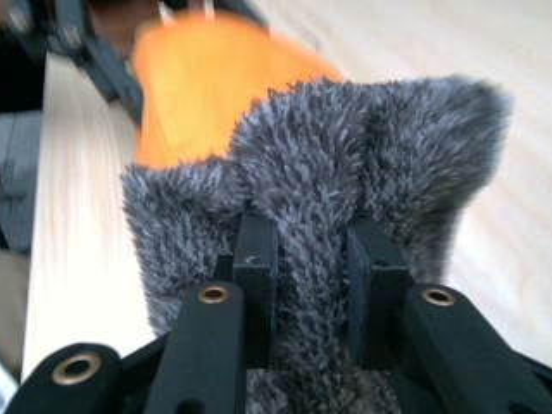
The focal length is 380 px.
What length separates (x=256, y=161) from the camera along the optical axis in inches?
3.38

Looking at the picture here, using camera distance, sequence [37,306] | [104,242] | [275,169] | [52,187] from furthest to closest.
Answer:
[52,187] > [104,242] > [37,306] > [275,169]

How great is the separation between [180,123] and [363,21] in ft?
1.126

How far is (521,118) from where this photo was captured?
277 millimetres

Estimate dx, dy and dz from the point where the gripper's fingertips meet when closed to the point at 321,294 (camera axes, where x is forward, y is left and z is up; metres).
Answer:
(-0.026, -0.004, -0.011)

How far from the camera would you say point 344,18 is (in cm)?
40.5

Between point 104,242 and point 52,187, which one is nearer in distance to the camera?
point 104,242

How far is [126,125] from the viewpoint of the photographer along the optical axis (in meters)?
0.306

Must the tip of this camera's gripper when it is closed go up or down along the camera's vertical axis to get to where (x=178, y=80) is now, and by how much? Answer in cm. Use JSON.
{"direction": "up", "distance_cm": 5.6}

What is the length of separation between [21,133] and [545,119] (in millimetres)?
1698

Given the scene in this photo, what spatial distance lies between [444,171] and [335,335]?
47mm

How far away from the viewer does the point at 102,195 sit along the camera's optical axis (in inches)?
10.00

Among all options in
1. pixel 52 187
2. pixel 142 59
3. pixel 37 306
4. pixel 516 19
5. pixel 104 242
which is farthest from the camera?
pixel 516 19

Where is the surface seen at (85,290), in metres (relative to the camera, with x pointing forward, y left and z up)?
(0.206, 0.107, -0.047)

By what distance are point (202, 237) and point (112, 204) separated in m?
0.182

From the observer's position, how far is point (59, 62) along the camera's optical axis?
38.7 centimetres

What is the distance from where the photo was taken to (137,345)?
0.184 meters

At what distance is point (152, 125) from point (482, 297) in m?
0.174

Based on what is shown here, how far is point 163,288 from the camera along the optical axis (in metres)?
0.096

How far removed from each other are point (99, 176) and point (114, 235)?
0.060m

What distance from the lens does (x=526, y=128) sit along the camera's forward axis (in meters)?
0.269

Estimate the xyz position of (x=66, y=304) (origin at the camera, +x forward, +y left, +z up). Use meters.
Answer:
(0.201, 0.115, -0.054)

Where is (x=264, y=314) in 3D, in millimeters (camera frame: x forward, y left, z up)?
(75, 2, -22)

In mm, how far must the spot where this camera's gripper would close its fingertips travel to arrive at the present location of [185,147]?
45

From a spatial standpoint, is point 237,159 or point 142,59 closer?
point 237,159

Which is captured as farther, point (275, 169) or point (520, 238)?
point (520, 238)

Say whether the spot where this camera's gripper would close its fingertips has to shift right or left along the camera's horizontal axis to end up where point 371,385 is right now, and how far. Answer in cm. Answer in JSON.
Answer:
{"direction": "right", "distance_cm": 1.8}
